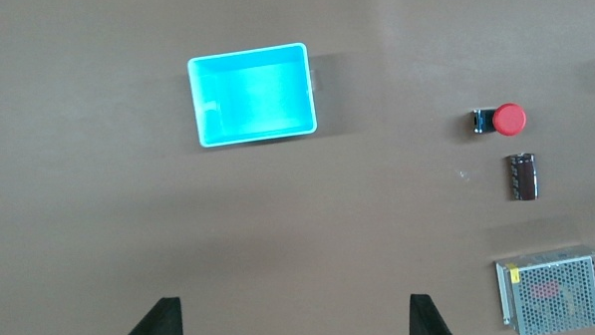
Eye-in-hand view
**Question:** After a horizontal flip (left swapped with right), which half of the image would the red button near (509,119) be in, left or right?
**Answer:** left

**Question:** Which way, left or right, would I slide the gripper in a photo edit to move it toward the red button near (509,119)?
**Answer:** right

